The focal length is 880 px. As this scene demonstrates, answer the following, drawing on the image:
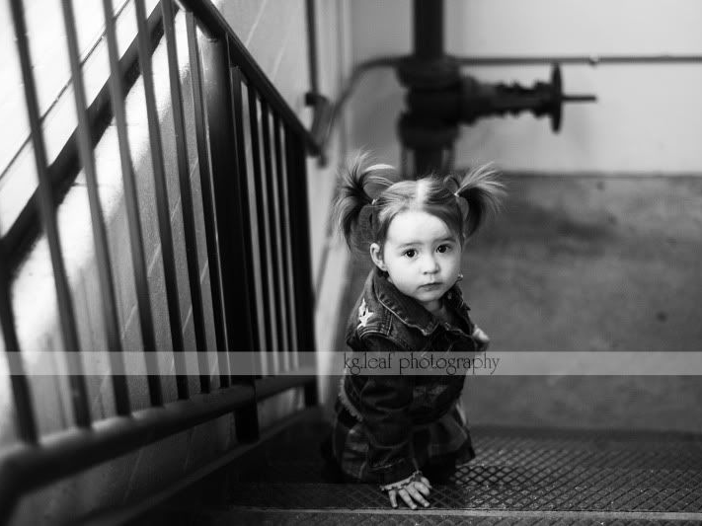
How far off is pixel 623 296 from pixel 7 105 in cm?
250

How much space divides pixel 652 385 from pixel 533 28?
1792 mm

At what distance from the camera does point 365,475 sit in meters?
1.74

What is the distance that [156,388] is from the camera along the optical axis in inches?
51.6

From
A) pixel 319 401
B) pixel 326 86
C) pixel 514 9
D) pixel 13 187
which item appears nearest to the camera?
pixel 13 187

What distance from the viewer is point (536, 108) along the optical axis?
3.80 meters

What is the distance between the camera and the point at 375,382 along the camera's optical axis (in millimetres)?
1604

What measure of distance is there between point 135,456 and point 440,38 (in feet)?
8.95

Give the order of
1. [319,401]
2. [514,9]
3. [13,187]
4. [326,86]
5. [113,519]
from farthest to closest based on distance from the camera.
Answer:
[514,9] → [326,86] → [319,401] → [13,187] → [113,519]

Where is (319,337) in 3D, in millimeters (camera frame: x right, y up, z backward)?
(-107, -251, -2987)

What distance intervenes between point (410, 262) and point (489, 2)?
9.12 ft

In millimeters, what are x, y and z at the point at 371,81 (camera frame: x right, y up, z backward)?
(99, 866, -4205)

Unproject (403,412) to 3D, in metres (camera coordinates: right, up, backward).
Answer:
(0.10, -0.28, -1.63)

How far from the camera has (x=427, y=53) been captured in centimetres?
373

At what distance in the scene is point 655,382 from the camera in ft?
10.0

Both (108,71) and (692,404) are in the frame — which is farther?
(692,404)

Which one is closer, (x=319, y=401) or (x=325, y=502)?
(x=325, y=502)

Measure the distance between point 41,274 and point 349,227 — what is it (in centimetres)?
58

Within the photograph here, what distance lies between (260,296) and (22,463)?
4.11ft

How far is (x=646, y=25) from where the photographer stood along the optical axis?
157 inches

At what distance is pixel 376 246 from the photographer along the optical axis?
5.18 feet

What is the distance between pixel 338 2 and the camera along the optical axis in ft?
12.3

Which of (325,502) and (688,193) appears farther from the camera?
(688,193)
